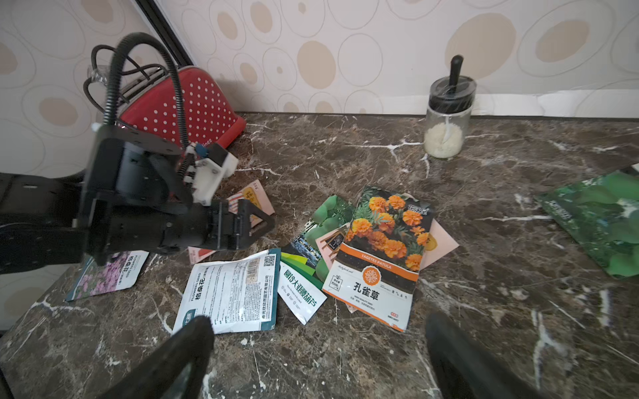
The green packet @ <328, 214> right of the gripper? (Y/N) Answer: Y
Left or right of the claw is the pink packet @ <445, 238>? Answer: right
What is the projected distance from the fingertips to the green packet @ <328, 214> along the approach direction in inches? Just the number. Answer: 10.7
From the fingertips, how far forward (along the gripper axis) is the pink packet @ <445, 238> in inches? Just the number. Answer: 7.8
